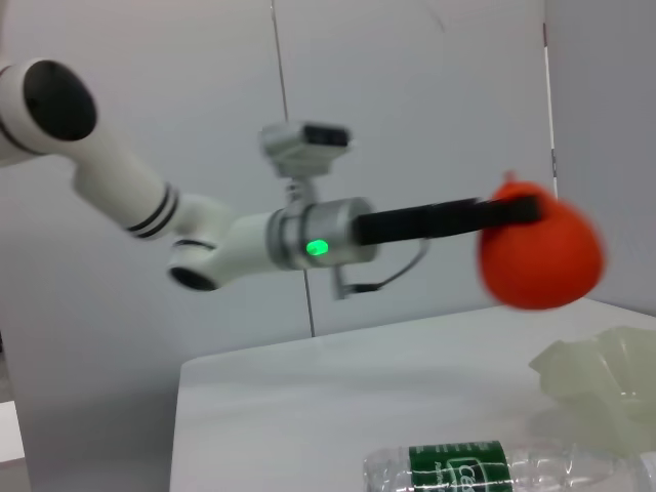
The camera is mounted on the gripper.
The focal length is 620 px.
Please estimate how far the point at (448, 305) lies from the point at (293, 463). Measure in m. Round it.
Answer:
0.50 m
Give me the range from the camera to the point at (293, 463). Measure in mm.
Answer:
501 mm
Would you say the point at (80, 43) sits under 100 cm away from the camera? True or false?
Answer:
true
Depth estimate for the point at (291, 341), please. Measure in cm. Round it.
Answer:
89 cm
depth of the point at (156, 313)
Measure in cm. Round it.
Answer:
84 cm
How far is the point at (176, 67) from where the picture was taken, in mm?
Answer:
827 mm
